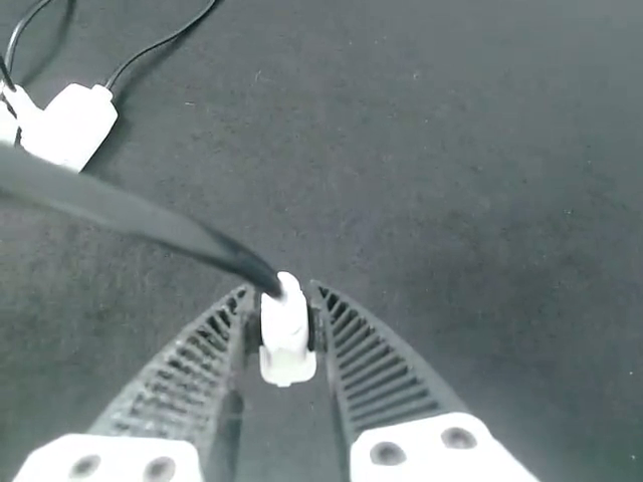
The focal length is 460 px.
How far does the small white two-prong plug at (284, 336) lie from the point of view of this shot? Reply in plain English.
The depth of the small white two-prong plug at (284, 336) is 117 mm.
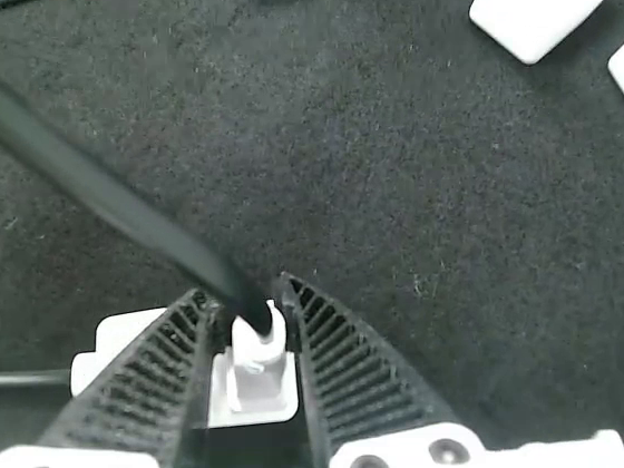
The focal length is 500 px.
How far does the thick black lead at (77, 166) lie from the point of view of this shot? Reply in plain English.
The depth of the thick black lead at (77, 166) is 61 mm.
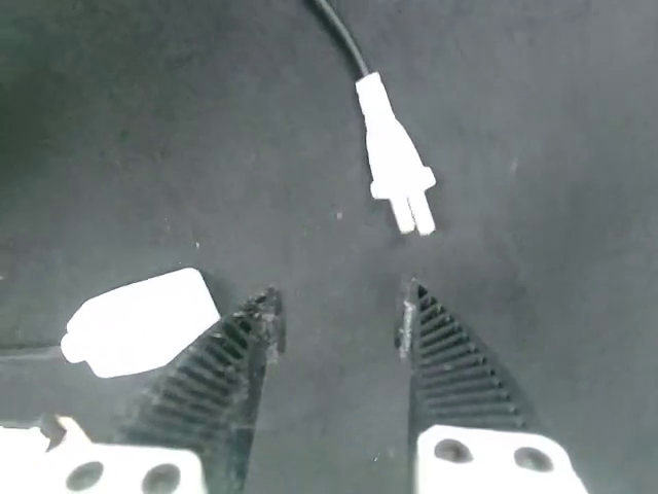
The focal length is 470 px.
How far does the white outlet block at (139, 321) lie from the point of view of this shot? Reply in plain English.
The depth of the white outlet block at (139, 321) is 188 mm.
